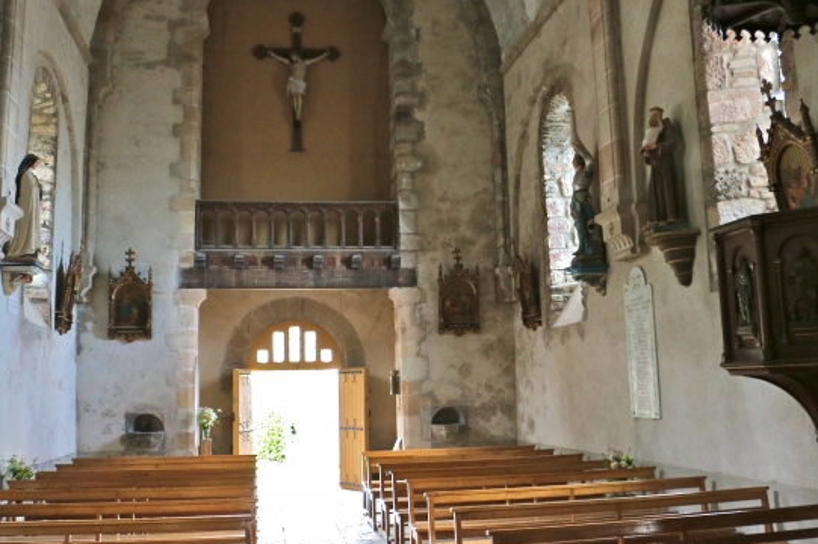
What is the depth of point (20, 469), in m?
8.242
